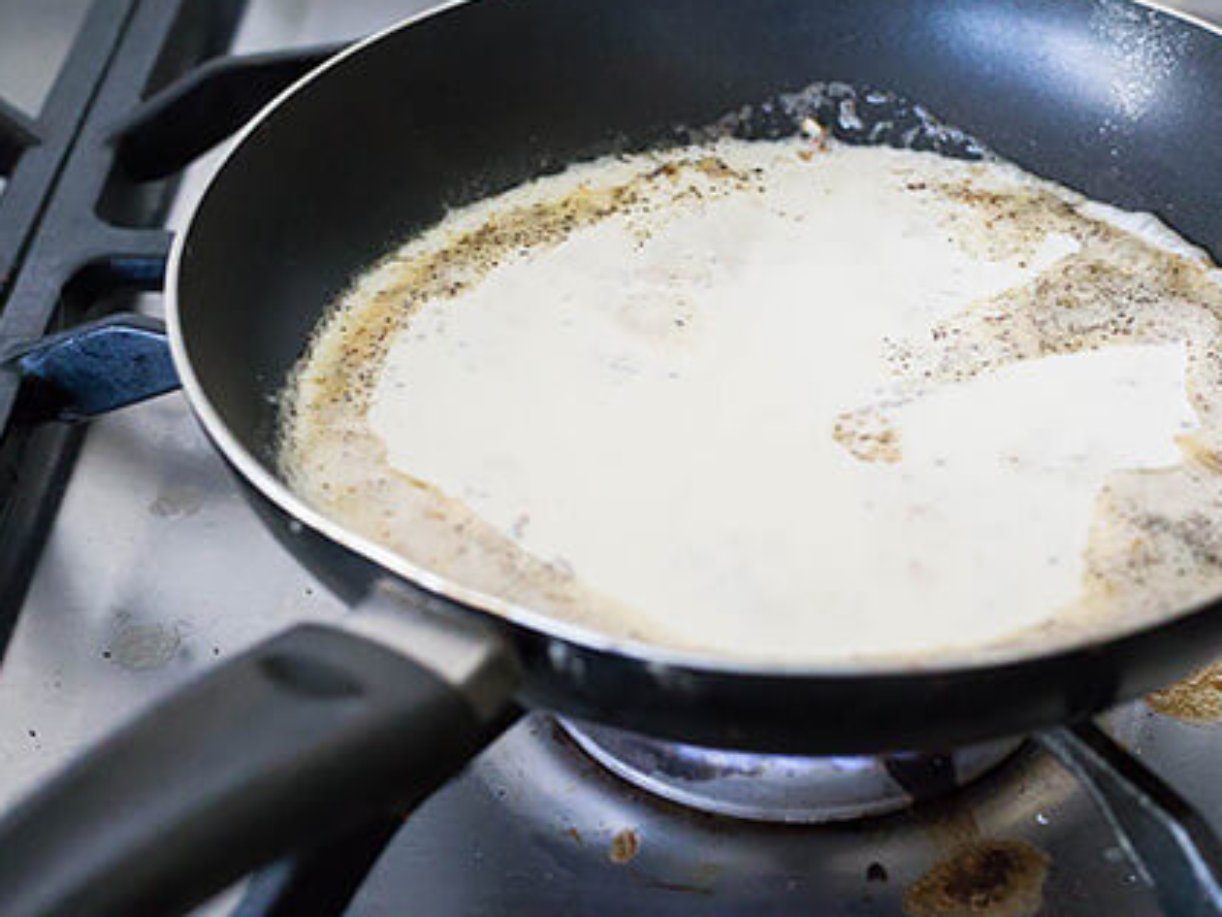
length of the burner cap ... 8 centimeters
